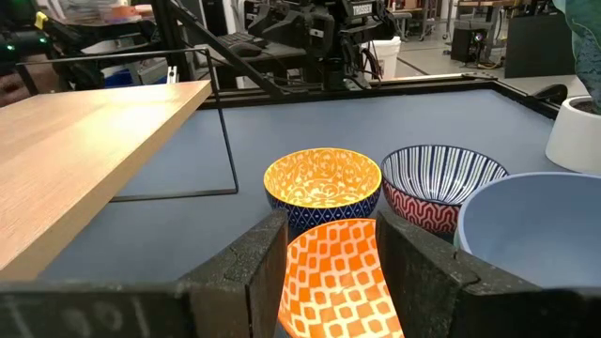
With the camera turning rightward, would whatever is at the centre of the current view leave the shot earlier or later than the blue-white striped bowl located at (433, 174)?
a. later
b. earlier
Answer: b.
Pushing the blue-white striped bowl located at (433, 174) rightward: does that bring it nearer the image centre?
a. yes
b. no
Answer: b.
